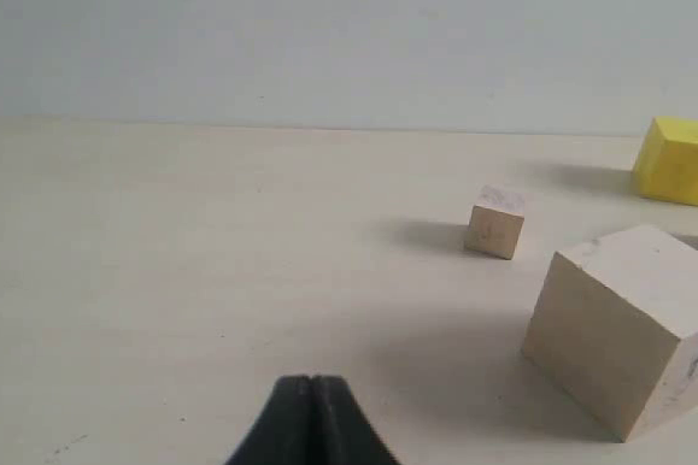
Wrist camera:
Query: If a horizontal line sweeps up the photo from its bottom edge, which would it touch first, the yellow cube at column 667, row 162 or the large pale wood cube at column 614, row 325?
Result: The large pale wood cube.
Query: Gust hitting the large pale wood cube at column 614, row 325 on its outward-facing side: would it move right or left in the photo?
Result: Left.
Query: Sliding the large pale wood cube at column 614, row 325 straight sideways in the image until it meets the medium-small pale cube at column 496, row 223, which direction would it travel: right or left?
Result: Left.
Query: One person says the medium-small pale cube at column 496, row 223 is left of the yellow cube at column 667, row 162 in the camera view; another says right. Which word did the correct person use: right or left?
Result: Left.
